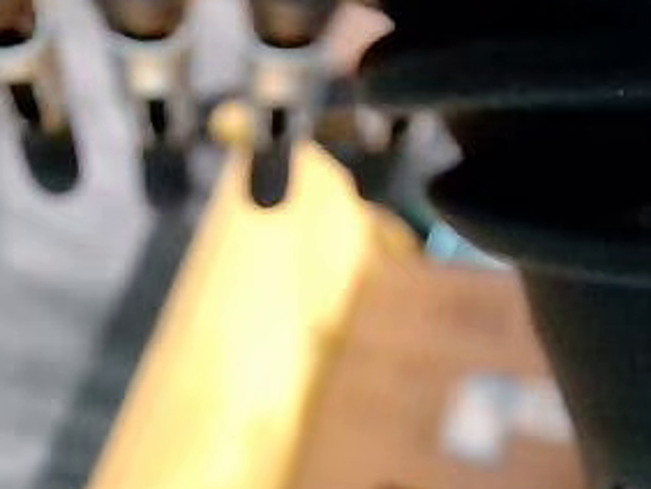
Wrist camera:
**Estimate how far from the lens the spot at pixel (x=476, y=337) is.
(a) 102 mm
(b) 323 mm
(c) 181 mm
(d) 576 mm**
(d) 576 mm

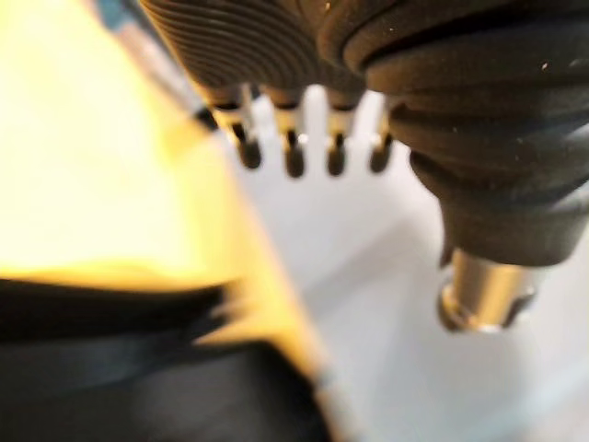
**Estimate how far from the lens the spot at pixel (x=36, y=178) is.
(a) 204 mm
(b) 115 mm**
(b) 115 mm

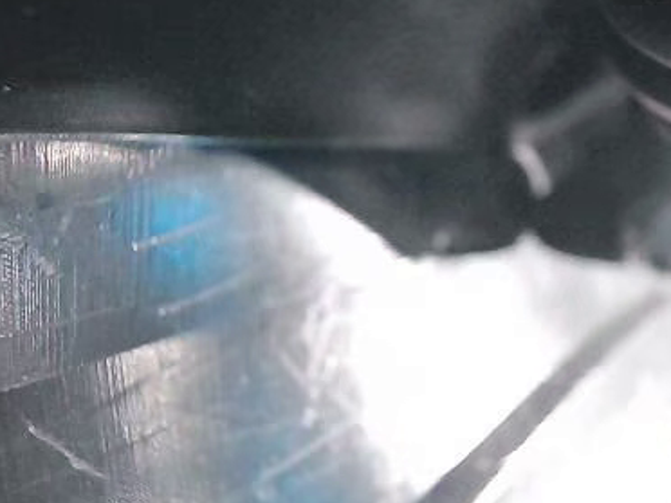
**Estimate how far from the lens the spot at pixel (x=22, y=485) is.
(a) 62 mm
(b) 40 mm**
(a) 62 mm

